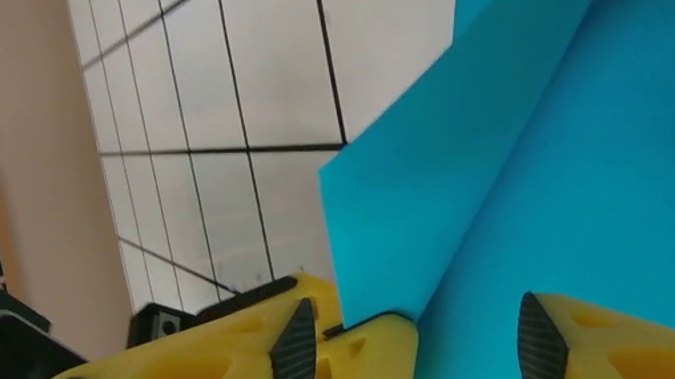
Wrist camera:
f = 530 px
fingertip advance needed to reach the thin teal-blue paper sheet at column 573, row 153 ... 6 cm
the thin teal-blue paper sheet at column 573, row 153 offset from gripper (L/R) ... right by 4 cm
